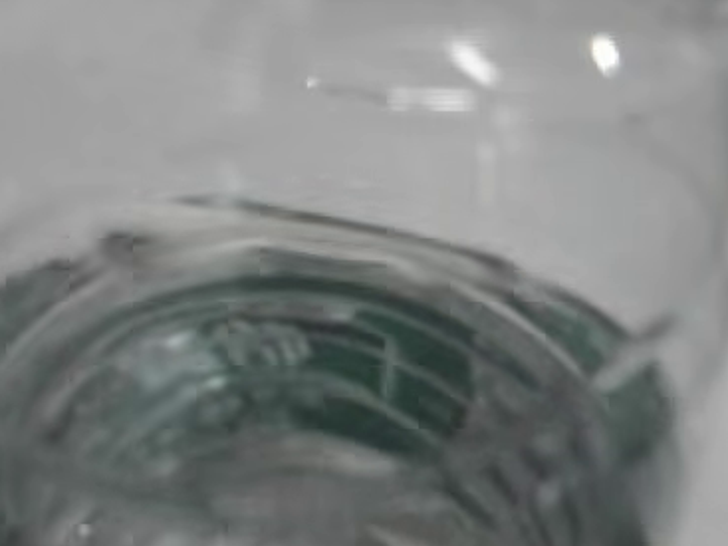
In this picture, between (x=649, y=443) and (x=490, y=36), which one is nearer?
(x=649, y=443)

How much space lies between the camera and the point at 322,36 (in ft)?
1.289

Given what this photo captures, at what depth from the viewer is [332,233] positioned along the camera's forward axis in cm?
26.9

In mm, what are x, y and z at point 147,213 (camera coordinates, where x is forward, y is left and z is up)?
(271, 61, 17)

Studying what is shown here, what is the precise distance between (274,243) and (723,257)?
12.6 centimetres

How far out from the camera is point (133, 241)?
10.09 inches

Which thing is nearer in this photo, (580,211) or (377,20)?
(580,211)

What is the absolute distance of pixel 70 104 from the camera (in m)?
0.326

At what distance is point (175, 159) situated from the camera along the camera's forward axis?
0.304 meters

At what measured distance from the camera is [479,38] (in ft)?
1.341

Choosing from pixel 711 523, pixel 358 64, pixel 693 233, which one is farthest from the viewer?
pixel 358 64

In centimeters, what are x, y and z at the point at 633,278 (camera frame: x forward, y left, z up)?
(27.3, -7.2, -0.1)

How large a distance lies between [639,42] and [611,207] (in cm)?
14.7

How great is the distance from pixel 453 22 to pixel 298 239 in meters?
0.191

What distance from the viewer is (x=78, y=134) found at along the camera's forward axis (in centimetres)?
31.0

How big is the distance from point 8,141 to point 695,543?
22.6 cm

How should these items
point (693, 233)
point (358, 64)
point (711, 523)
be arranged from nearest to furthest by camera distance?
point (711, 523) < point (693, 233) < point (358, 64)

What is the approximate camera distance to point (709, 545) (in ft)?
0.624

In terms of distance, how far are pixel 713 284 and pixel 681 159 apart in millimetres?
75

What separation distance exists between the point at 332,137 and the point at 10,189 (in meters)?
0.108

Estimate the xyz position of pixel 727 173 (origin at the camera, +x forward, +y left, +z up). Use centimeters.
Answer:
(33.0, -11.6, 3.2)

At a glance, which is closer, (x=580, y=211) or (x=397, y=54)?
(x=580, y=211)

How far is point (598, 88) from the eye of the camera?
0.380m
